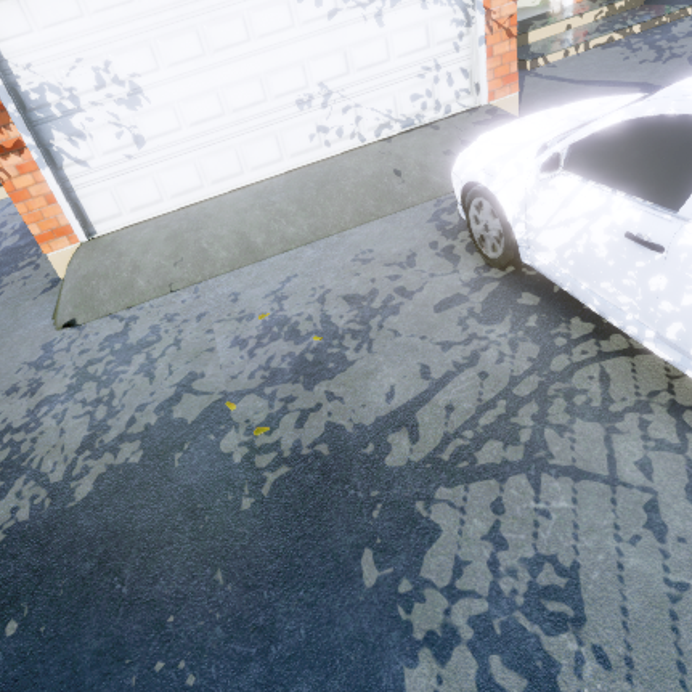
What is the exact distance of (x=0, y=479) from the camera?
3392mm

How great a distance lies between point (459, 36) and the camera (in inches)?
232

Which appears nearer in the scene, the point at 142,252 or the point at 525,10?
the point at 142,252

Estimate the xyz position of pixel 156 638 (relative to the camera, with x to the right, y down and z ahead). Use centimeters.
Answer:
(-89, 134, 239)

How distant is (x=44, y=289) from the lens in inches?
223

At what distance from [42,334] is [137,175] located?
205cm

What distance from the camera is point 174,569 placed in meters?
2.65

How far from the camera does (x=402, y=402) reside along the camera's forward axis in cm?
324

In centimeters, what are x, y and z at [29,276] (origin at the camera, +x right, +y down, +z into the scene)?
(-395, -87, 605)

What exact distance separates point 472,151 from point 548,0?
938 centimetres

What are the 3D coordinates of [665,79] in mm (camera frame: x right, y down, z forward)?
(3989, -3374, 6632)

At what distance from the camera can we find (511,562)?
7.82ft

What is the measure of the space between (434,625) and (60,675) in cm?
171

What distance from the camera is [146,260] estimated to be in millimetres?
5252

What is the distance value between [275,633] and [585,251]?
8.44ft

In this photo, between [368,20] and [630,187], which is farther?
[368,20]

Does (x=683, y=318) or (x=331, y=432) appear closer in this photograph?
(x=683, y=318)

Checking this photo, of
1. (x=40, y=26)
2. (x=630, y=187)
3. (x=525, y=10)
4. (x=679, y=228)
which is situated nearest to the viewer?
(x=679, y=228)

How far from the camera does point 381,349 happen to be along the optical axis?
12.0 ft

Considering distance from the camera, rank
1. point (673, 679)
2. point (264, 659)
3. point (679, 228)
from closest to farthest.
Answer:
point (673, 679) → point (264, 659) → point (679, 228)

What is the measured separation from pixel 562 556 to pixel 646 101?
2182 mm

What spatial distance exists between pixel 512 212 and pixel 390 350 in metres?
1.27

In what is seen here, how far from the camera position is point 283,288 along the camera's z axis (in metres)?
4.59
